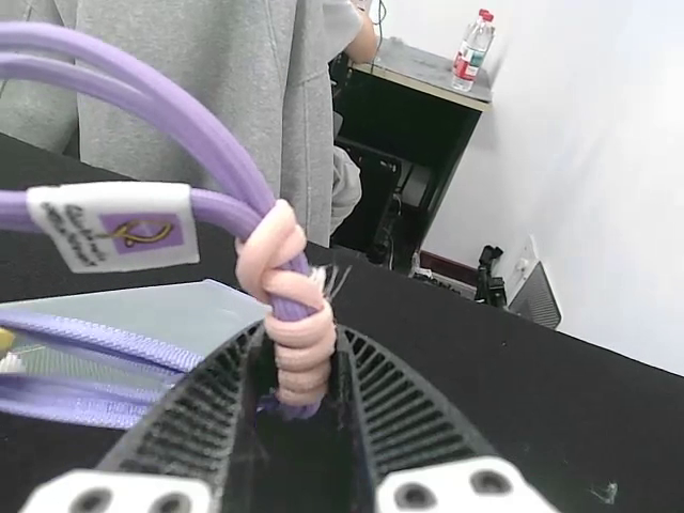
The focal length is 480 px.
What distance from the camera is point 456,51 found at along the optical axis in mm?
1664

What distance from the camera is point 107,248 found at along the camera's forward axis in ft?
0.38

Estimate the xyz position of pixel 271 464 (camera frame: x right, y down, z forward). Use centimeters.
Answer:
(-3.6, 11.8, 27.1)

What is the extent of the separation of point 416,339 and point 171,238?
29.0 centimetres

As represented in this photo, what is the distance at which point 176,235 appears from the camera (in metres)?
0.12

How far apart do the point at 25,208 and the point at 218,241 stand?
1.040 ft

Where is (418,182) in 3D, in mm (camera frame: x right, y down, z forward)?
(289, -245, 1699)

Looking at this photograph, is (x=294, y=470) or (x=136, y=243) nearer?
(x=136, y=243)

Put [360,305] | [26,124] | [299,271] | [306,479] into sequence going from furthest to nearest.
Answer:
[26,124], [360,305], [306,479], [299,271]

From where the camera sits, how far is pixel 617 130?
1202 mm

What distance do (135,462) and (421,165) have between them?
164.3 centimetres

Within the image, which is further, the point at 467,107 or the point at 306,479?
the point at 467,107

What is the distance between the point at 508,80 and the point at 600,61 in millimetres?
310

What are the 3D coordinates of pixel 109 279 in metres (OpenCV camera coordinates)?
(-0.164, 0.020, 0.352)

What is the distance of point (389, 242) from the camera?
1.78 meters

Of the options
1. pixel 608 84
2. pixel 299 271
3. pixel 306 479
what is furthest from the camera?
pixel 608 84

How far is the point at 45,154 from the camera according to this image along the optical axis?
1.487ft

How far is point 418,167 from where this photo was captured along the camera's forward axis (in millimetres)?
1664

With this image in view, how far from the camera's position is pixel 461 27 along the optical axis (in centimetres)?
162.4

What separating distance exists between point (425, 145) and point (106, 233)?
5.182 feet

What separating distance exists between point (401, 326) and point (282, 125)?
1.306ft

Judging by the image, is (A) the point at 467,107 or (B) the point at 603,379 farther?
(A) the point at 467,107

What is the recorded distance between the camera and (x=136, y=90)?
0.320 feet
